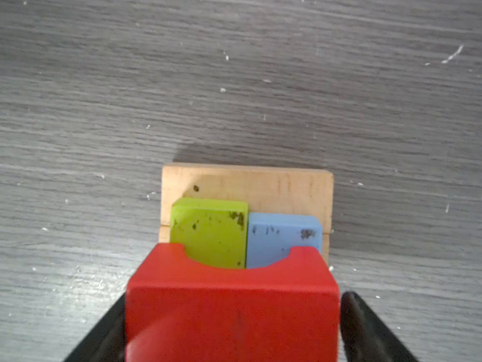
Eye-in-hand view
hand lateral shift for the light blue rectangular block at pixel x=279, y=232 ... Right 1.1 cm.
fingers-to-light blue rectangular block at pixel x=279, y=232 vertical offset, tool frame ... Up 1.2 cm.
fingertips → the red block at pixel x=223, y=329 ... 1.9 cm.
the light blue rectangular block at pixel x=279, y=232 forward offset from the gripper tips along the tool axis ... 1.9 cm.
